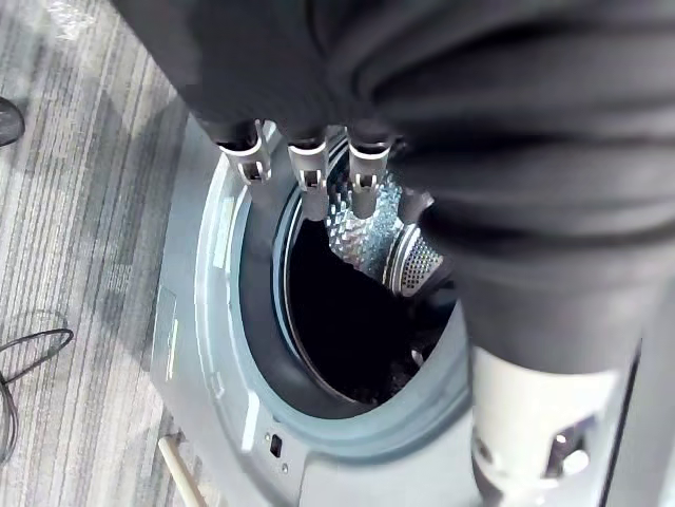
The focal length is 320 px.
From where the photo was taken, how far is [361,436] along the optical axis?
221 mm

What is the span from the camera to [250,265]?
40.2 centimetres

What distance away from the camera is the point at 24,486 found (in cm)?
50.1

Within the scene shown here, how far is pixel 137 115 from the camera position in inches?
20.70

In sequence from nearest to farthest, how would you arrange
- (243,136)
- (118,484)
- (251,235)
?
(243,136)
(251,235)
(118,484)

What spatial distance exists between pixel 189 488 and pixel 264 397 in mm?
375

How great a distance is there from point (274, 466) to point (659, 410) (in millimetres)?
286

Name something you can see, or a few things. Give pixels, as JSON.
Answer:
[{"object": "drum", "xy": [338, 317]}]

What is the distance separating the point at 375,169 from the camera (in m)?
0.14

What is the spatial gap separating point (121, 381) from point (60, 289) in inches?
7.55

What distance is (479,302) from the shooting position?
0.202 ft

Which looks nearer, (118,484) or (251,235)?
(251,235)

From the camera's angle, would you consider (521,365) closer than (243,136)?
Yes

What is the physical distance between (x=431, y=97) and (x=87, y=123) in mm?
632

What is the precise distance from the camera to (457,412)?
0.17 metres

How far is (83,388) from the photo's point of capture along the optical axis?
538 mm

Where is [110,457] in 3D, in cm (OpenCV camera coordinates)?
(-43.5, 35.3, 57.9)

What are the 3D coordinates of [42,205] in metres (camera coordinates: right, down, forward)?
(-0.454, -0.088, 0.469)
